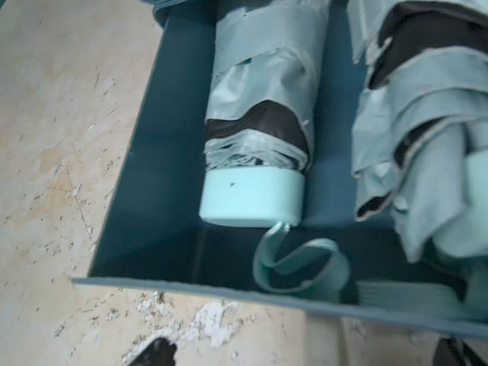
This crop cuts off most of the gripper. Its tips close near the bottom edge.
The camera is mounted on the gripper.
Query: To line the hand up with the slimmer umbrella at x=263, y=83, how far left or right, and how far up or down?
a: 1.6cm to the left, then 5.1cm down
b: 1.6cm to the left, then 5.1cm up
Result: b
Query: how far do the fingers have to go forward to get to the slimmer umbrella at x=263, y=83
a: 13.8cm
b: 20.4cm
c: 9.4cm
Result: c
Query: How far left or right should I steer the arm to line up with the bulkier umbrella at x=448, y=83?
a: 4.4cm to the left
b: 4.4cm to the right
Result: b
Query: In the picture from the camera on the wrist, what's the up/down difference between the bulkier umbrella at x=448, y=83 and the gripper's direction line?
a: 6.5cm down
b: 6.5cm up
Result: b
